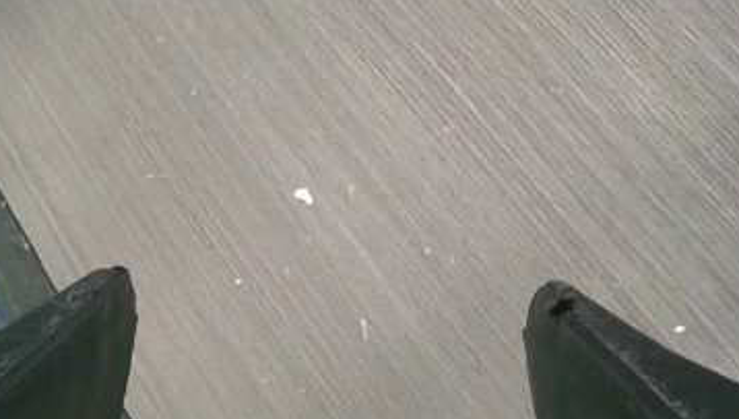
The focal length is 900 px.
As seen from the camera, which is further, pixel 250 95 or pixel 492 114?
pixel 250 95

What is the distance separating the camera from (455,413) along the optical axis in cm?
37.2

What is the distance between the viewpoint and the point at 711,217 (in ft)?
0.98

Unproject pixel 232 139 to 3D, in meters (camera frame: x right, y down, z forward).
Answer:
(-0.066, -0.034, 0.425)

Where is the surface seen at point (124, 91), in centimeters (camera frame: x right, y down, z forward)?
(-12.9, -6.2, 46.6)

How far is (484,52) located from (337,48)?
0.232 feet

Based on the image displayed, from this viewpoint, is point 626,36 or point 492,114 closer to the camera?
point 626,36

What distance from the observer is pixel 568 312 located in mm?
126

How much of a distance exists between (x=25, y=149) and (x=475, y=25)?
311 millimetres

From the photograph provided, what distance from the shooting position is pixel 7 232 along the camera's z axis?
1.809ft

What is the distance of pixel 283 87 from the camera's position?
1.314ft

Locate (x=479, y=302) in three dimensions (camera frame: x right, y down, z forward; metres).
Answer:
(0.044, 0.037, 0.357)

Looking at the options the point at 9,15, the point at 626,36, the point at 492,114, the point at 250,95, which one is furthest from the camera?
the point at 9,15

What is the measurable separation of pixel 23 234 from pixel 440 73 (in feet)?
1.03

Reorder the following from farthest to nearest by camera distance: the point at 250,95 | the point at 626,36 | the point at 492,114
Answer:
the point at 250,95
the point at 492,114
the point at 626,36

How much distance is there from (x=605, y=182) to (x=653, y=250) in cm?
2.9

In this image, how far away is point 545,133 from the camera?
32.9cm

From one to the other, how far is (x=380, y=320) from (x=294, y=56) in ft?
0.40

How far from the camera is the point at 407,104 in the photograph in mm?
363

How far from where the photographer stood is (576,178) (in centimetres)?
32.5

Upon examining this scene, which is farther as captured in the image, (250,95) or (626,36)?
(250,95)

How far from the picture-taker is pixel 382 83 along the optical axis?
14.55 inches

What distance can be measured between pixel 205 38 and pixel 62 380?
332 millimetres
